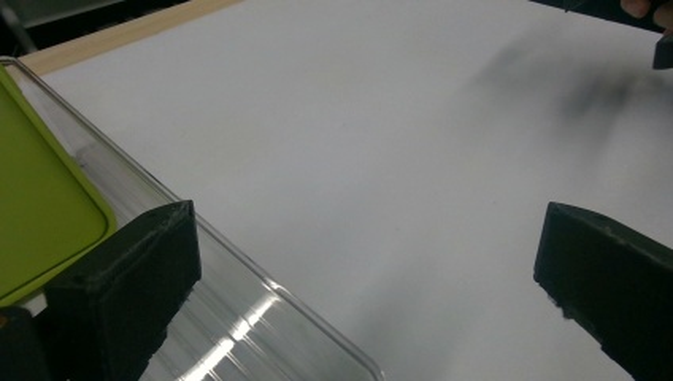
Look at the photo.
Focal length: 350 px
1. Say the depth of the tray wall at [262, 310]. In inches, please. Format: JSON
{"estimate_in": 6.9}
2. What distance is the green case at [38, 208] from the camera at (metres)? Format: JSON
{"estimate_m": 0.182}
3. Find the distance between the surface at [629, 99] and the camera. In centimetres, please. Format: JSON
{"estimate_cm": 32.1}
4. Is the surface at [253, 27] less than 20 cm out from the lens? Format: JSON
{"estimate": false}
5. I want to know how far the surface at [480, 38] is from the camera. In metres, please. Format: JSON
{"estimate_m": 0.387}
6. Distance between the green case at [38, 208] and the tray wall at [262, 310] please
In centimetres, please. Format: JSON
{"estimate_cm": 13.1}
